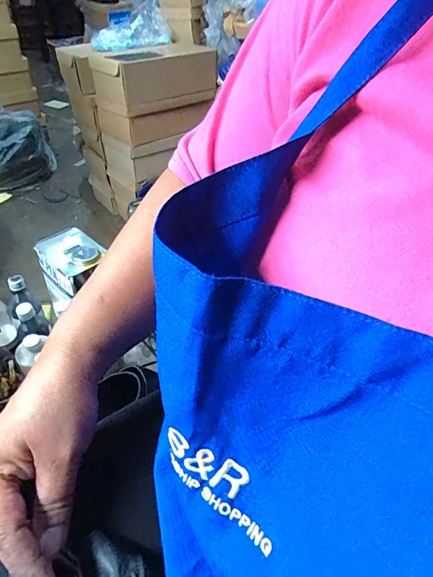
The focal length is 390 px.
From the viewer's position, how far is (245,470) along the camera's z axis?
0.170 m

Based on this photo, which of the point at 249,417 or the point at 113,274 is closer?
the point at 249,417

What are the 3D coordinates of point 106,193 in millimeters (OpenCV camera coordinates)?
(-374, -324, 1292)

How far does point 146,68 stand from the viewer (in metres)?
0.960

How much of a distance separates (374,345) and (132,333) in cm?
19.8

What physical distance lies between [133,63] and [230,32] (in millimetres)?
322

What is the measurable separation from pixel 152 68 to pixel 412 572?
109.6 cm

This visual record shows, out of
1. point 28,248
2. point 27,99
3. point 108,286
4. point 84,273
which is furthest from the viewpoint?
point 27,99

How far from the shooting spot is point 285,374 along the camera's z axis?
150mm

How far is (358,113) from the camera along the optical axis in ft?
0.572

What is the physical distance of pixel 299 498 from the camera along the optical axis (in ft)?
0.512

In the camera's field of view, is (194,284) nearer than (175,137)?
Yes

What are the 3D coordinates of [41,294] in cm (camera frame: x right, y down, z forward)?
(-45.7, 1.6, 99.5)

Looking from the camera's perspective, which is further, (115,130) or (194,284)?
(115,130)

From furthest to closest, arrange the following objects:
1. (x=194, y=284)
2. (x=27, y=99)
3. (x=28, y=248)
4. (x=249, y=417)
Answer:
(x=27, y=99)
(x=28, y=248)
(x=249, y=417)
(x=194, y=284)

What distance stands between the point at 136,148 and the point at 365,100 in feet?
3.167

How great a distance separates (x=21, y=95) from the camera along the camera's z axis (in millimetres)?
1641

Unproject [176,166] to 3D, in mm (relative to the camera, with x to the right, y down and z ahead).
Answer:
(-33, -101, 316)

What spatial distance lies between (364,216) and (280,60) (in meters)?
0.112

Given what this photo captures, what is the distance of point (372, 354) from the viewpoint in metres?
0.136

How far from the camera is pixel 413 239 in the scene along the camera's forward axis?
0.151 meters

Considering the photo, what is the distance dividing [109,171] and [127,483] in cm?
104.9

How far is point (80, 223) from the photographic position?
50.67 inches
